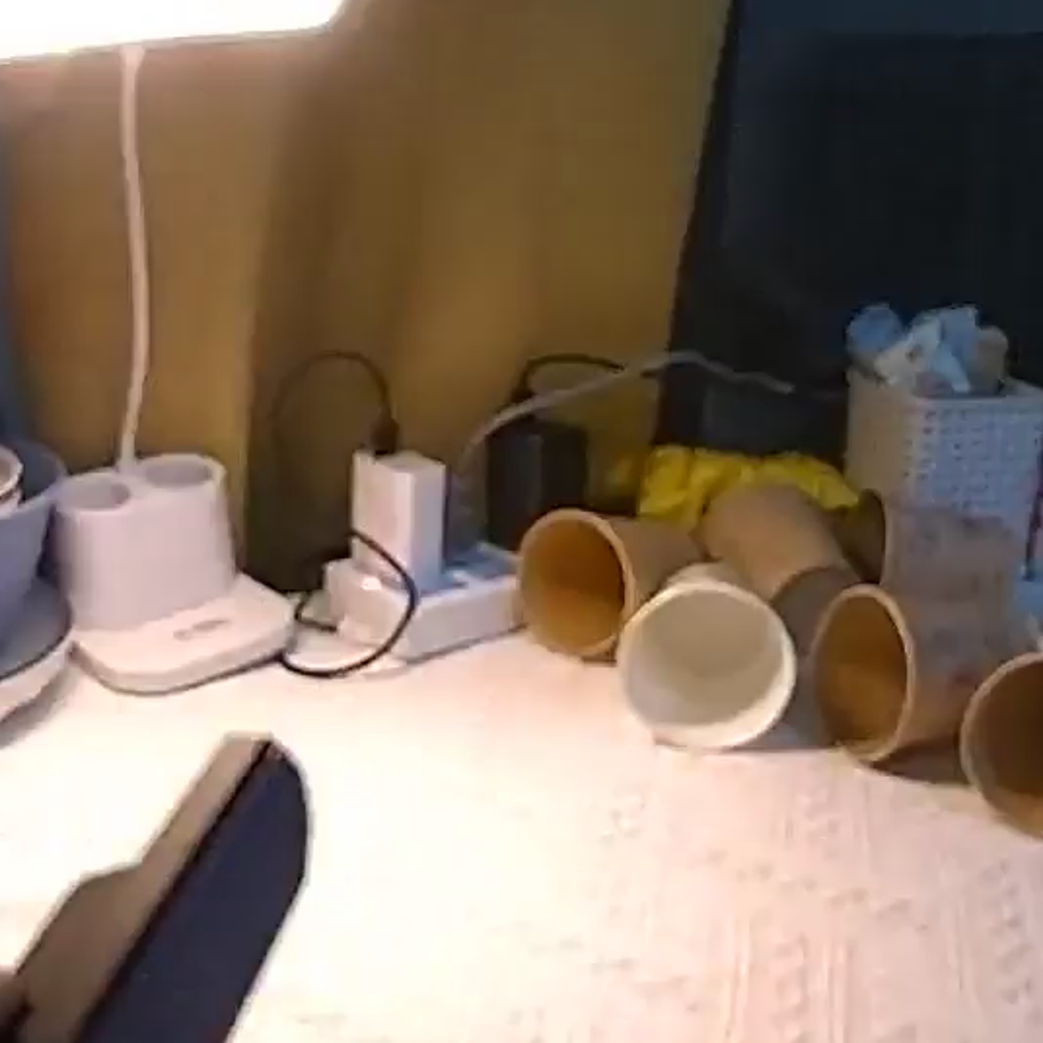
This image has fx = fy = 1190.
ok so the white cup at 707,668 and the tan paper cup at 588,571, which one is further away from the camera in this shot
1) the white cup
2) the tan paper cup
2
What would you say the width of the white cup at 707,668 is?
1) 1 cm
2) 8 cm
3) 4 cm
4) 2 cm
2
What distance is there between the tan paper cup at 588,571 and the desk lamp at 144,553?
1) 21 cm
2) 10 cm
1
